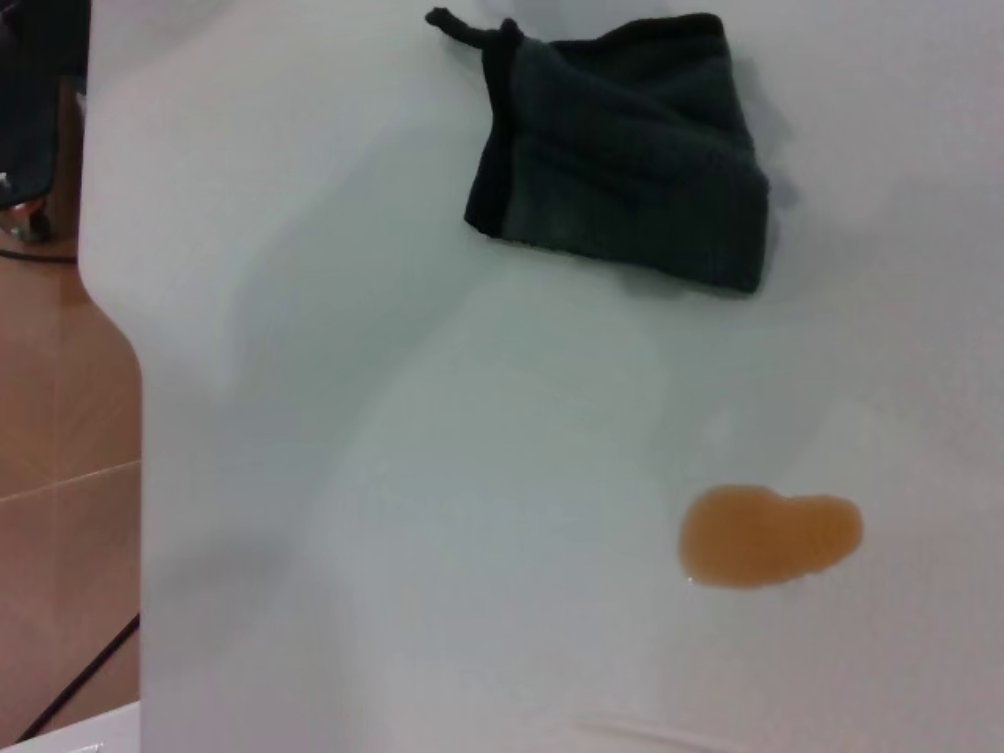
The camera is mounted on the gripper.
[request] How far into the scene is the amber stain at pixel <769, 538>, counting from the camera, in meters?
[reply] The distance between the lens and the amber stain at pixel <769, 538> is 0.275 meters.
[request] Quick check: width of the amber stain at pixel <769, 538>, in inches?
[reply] The breadth of the amber stain at pixel <769, 538> is about 1.1 inches.
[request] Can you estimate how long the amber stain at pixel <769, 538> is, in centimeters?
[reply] Along its longest axis, the amber stain at pixel <769, 538> measures 4.8 centimeters.
